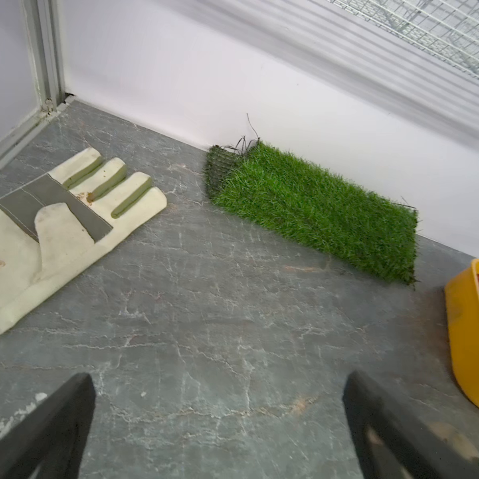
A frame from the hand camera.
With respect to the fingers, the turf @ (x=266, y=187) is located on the right.
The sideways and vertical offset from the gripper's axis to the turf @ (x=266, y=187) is 8.2 cm to the right and 3.4 cm down.
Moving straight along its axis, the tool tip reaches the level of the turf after 33.3 cm.
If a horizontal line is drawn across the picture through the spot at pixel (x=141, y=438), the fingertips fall above it.
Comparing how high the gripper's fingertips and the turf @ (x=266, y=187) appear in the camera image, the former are lower.
